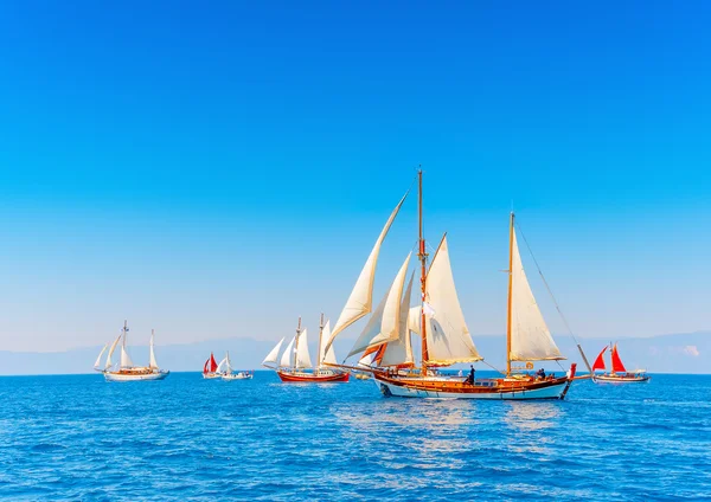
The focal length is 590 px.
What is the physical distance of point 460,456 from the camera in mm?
31828

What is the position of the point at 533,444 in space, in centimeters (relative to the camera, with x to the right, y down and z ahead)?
(1071, 1163, 3569)

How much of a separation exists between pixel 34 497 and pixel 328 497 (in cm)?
1210

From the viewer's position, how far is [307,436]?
130 feet

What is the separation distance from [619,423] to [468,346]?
18808 mm

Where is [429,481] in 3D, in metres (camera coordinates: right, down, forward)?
(3.25, 10.10, 26.06)

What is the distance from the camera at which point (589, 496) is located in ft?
77.6

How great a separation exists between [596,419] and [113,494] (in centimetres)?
4063

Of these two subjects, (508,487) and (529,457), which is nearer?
(508,487)

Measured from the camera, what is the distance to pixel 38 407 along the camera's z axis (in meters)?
73.9

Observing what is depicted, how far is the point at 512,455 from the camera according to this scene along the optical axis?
105 feet

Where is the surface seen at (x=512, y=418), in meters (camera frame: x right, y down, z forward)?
(12.73, 13.59, 48.19)

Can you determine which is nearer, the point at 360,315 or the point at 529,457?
the point at 529,457

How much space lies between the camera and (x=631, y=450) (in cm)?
3462

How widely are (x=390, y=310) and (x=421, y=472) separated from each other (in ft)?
114

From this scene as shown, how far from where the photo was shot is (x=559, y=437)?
38719 mm

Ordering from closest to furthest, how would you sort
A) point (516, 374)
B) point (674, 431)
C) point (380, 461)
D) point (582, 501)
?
point (582, 501) → point (380, 461) → point (674, 431) → point (516, 374)

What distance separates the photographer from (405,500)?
23.0m

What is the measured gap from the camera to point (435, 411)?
52531mm

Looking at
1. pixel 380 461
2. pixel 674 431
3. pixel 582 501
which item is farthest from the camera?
pixel 674 431

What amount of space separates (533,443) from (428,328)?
2968 cm

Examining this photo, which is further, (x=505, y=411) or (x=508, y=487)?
(x=505, y=411)

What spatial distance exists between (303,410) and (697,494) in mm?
40955
